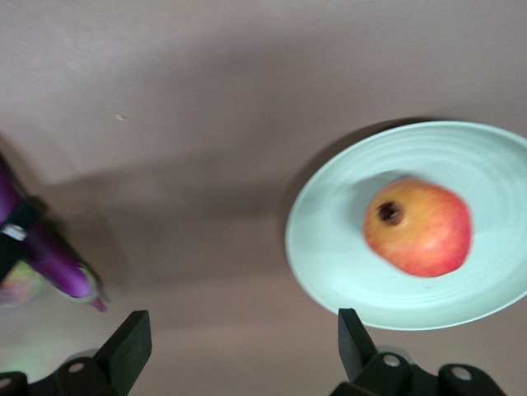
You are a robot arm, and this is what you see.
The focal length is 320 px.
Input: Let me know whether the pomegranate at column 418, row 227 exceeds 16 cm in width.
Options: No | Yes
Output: No
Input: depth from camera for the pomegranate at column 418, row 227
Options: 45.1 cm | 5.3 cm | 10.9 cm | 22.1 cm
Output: 22.1 cm
